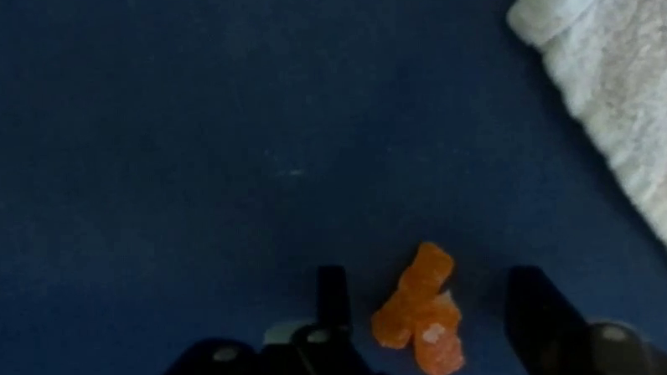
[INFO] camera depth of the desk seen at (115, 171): 16.7 cm
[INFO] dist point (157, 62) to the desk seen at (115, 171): 3.2 cm
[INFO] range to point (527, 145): 16.4 cm
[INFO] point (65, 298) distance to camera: 17.5 cm
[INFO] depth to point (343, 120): 16.3 cm
